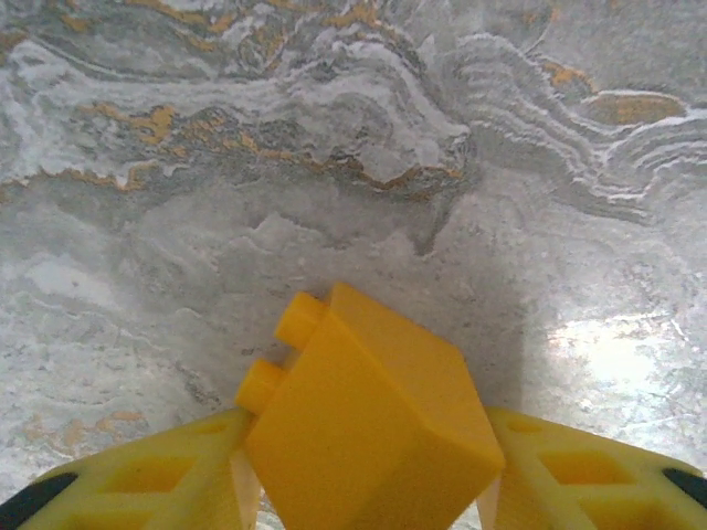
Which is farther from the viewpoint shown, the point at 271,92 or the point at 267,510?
the point at 267,510

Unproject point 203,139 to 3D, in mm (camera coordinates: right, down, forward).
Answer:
(-27, -22, 75)

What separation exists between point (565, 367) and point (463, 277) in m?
0.029

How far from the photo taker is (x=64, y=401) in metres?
0.092

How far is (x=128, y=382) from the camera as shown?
91 millimetres

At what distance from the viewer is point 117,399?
92 mm

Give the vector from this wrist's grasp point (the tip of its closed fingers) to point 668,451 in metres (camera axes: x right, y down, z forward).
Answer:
(0.067, 0.006, 0.001)

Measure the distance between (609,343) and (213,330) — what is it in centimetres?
7.9

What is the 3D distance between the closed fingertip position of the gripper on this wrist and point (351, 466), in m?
0.030

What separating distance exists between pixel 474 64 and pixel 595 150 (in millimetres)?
26

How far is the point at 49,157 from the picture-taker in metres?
0.076

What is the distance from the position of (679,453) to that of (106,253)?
0.127 m

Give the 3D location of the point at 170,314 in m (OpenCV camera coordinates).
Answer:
(-0.037, 0.010, 0.085)

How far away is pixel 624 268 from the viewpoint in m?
0.081

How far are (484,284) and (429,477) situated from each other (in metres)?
0.037

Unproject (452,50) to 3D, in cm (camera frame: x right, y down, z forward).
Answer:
(1.5, -3.5, 7.0)

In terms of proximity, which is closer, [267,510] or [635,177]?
[635,177]

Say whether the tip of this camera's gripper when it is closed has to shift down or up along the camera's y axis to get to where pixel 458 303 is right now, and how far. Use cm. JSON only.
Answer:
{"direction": "up", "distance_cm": 2.8}

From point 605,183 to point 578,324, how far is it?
27mm

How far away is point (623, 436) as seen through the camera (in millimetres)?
93

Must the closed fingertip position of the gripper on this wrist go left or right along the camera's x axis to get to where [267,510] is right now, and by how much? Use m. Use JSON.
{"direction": "left", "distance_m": 0.023}

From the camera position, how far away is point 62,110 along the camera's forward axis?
0.242 feet

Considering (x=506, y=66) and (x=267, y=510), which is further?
(x=267, y=510)

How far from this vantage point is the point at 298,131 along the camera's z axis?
74mm

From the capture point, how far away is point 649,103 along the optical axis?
0.072 metres
